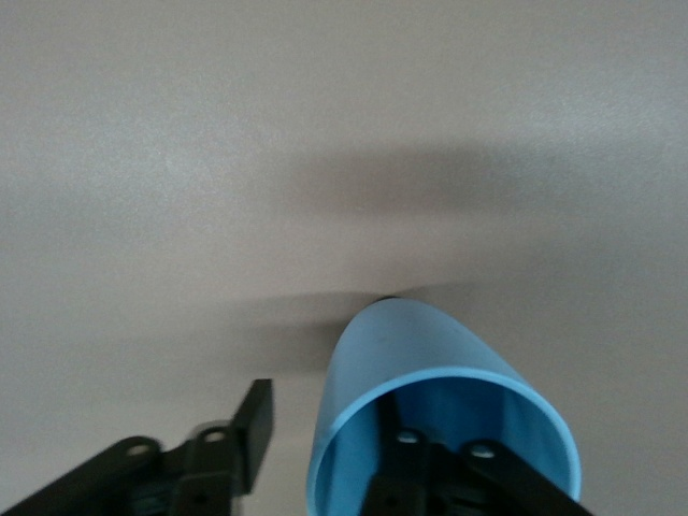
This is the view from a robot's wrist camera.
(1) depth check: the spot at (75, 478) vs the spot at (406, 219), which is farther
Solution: the spot at (406, 219)
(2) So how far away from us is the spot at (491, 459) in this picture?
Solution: 10.6cm
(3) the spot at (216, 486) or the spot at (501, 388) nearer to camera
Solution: the spot at (216, 486)
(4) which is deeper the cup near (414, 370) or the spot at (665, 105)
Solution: the spot at (665, 105)
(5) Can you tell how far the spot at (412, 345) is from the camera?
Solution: 12.6cm
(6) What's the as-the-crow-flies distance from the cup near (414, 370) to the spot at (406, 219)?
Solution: 10.8cm
